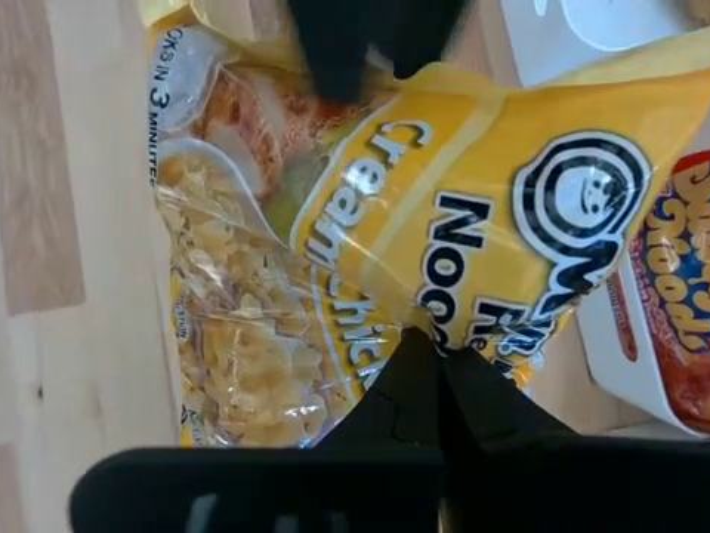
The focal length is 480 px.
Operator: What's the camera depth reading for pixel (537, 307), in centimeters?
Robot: Roughly 8.0 centimetres.
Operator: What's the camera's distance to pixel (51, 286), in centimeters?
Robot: Roughly 30.1 centimetres.
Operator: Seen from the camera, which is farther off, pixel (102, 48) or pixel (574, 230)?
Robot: Pixel (102, 48).
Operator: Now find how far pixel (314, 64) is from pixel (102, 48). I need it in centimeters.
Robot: Roughly 30.4 centimetres.
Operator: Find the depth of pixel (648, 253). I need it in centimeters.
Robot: Roughly 22.6 centimetres.
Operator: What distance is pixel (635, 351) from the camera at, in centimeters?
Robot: Roughly 24.7 centimetres.
